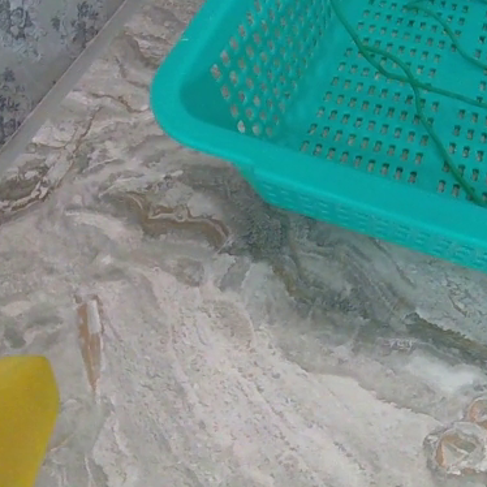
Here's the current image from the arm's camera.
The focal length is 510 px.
distance from fingertips to the teal basket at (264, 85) (cm)	23.5
